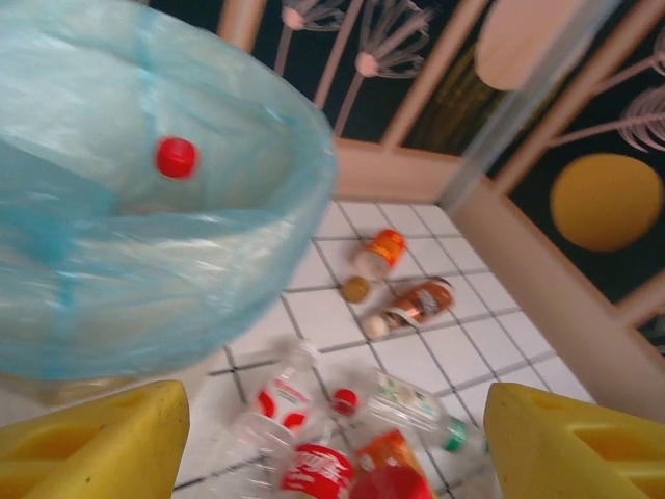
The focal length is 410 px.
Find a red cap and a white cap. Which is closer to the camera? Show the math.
Red cap: pixel (177, 158), depth ≈ 29.0 cm
White cap: pixel (372, 324), depth ≈ 57.1 cm
Comparison: 29.0 < 57.1
Closer: red cap
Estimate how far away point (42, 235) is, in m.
0.14
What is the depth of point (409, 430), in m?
0.46
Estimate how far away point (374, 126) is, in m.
0.75
